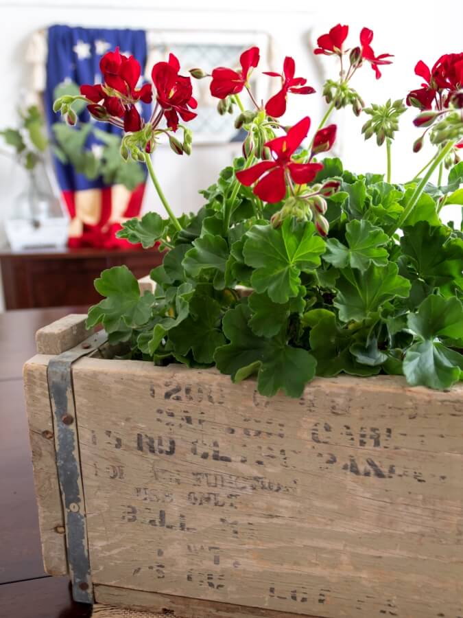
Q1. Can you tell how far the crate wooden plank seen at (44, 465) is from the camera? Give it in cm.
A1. The camera is 77.1 centimetres from the crate wooden plank seen at (44, 465).

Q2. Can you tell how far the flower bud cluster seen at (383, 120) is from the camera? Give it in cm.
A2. Estimated at 78.6 centimetres.

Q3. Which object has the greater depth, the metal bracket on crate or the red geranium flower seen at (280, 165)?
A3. I'd go with the metal bracket on crate.

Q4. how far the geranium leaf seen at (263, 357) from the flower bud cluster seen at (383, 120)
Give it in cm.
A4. I get 24.2 centimetres.

